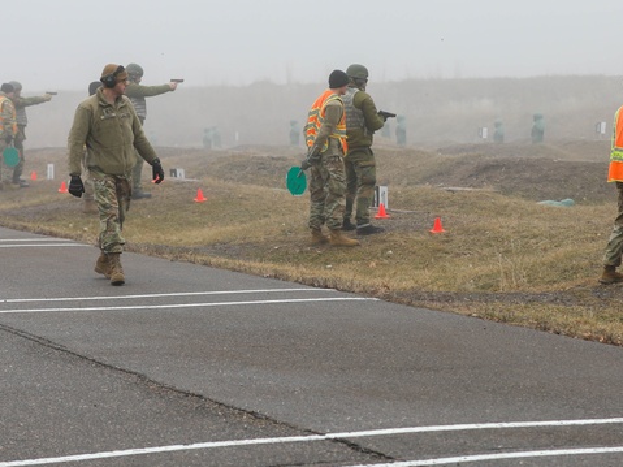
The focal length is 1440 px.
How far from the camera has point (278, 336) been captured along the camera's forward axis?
1209cm

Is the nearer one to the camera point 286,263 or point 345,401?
point 345,401

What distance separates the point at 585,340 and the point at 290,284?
15.5 ft

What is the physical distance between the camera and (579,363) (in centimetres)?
1093

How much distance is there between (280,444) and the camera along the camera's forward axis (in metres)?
7.99

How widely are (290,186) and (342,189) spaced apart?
2.72ft

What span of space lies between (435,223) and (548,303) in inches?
267

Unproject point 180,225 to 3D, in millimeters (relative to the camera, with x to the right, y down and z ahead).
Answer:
(-2318, -141, 25760)

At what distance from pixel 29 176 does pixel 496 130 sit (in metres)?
30.7

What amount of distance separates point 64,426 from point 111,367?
1.96 m

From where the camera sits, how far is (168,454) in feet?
25.4

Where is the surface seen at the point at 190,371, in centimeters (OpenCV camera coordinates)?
(-85, 97, 1031)

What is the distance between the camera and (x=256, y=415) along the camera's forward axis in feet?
28.9

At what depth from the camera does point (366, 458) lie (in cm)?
765

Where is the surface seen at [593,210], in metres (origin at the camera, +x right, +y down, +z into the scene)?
(5.05, -0.42, 25.61)

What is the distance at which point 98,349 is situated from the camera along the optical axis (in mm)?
11283

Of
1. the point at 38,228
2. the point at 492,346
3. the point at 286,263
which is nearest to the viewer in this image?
the point at 492,346

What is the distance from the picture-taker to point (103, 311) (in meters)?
13.5

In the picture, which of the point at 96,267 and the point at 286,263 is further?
the point at 286,263

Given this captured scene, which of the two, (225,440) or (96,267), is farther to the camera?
(96,267)

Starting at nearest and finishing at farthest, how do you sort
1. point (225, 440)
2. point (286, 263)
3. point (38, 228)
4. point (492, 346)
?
point (225, 440) < point (492, 346) < point (286, 263) < point (38, 228)

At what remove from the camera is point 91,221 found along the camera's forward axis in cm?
2538

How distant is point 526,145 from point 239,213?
93.3ft
